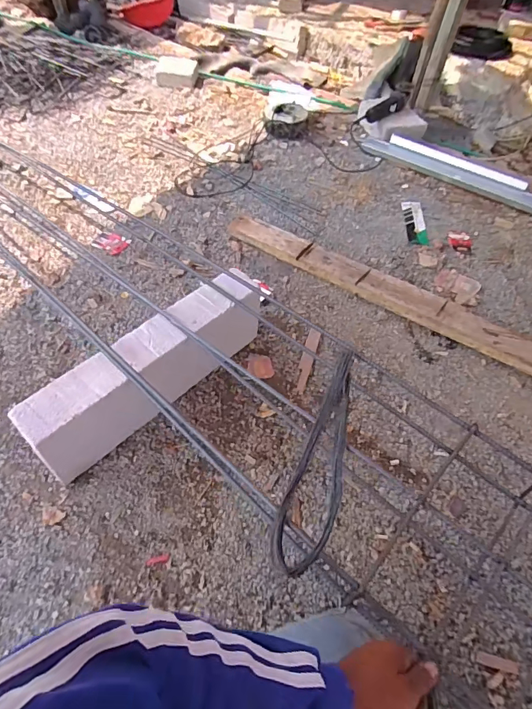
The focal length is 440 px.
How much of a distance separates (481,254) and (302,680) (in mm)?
1405

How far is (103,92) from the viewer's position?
2.181m

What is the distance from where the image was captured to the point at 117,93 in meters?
2.187

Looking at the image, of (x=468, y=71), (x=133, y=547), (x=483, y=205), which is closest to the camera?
(x=133, y=547)

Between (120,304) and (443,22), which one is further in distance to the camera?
(443,22)

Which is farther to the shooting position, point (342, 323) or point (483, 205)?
point (483, 205)

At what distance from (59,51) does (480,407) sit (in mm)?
2550

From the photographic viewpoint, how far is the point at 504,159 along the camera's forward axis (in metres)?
2.039

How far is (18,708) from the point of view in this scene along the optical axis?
0.174m

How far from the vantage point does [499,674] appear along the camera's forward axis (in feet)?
2.528

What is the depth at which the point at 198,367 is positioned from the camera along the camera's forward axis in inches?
44.14

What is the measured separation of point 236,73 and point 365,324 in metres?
1.870

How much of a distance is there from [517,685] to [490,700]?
6.2cm

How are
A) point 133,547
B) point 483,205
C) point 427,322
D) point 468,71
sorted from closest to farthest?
point 133,547 < point 427,322 < point 483,205 < point 468,71

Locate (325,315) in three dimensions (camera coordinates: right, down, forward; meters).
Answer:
(0.177, -0.115, 1.287)

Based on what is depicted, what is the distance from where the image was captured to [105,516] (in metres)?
0.897

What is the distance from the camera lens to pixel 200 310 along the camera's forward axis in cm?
99.6

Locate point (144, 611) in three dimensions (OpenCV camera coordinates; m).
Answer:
(-0.090, 0.191, 0.328)

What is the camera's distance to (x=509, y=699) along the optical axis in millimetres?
749

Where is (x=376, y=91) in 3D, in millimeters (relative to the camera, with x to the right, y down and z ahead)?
(589, -1401, 2303)

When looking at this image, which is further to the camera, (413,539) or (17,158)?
(17,158)

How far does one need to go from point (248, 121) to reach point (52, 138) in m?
0.876

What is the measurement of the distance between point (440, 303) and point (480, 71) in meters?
1.726
